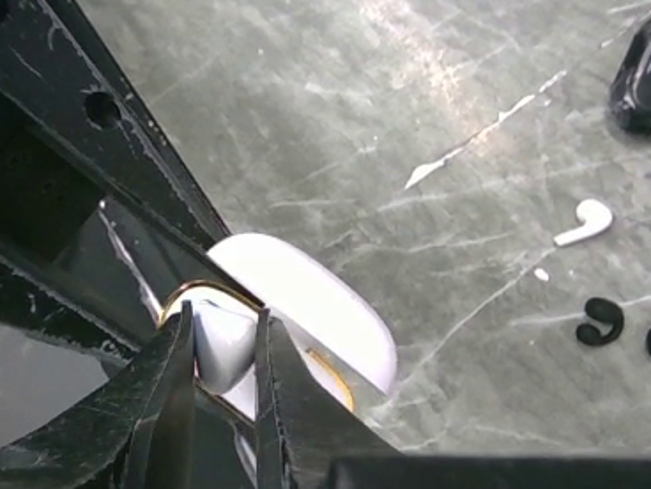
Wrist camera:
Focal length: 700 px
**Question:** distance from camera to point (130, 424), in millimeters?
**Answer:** 85 mm

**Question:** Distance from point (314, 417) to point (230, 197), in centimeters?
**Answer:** 35.4 cm

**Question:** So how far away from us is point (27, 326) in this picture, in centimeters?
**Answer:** 15.7 cm

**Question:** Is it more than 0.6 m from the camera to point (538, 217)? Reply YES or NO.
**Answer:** NO

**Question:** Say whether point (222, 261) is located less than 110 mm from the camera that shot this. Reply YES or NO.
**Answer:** NO

